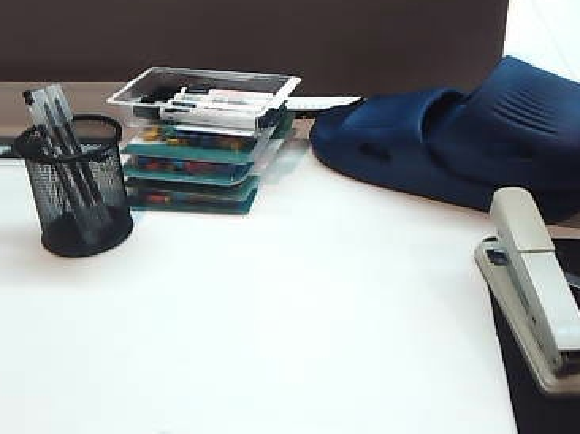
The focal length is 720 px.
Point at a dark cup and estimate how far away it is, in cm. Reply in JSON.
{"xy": [78, 189], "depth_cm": 60.7}
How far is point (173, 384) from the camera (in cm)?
48.7
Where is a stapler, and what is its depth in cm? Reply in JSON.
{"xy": [518, 263], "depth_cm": 50.0}
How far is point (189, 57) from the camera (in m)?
0.848
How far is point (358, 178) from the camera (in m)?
0.706
